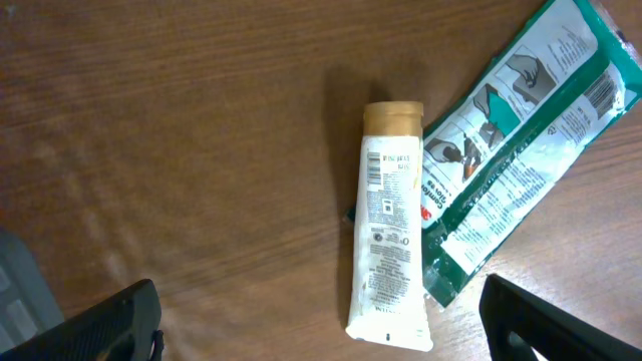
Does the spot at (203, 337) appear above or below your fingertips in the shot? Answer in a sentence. The spot at (203, 337) appears below the fingertips in the shot.
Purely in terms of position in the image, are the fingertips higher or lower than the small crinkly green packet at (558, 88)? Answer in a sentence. The fingertips are lower in the image.
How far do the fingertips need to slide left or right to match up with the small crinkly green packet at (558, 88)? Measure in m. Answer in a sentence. With respect to the gripper tips, the lateral displacement of the small crinkly green packet at (558, 88) is 0.222 meters right.
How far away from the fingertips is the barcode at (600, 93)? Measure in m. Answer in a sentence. The gap between the jaw tips and the barcode at (600, 93) is about 0.362 meters.
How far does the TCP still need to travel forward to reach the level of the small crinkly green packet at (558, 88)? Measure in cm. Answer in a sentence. Along the gripper's pointing direction, the small crinkly green packet at (558, 88) lies ahead of the fingertips by 24.0 centimeters.
